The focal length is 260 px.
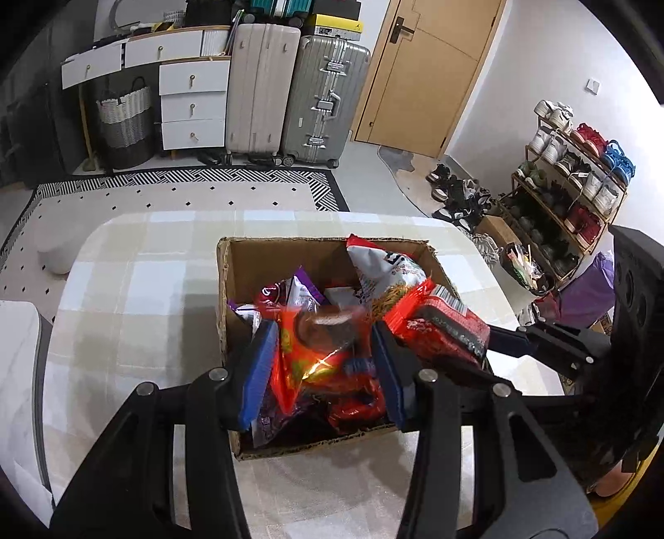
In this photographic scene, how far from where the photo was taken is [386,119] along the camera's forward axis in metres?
2.085

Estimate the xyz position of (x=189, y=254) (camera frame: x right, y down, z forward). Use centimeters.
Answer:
(-20.2, -1.3, 34.2)

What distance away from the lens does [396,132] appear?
222.0cm

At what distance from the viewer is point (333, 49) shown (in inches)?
41.16

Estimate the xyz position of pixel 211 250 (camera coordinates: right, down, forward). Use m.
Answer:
(-0.172, -0.019, 0.357)

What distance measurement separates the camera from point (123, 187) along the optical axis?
3.889 feet

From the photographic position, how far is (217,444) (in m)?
0.047

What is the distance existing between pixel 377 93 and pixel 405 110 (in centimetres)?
35.8

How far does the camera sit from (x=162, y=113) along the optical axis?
1076 millimetres

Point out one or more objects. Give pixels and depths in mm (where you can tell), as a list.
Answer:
- basket (123, 120)
- checked table (137, 299): 272 mm
- shoe rack (573, 178)
- white noodle-snack bag (386, 274)
- orange-red cookie packet (320, 353)
- open cardboard box (224, 290)

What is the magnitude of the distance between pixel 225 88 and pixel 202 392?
152.1 centimetres

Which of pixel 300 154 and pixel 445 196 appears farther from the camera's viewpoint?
pixel 445 196

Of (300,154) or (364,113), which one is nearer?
(300,154)

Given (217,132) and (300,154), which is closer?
(217,132)

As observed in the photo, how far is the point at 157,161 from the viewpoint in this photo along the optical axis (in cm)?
140.3

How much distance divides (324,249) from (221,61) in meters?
1.385

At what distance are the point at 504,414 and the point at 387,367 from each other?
47 mm

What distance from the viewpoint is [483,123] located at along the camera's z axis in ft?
6.641
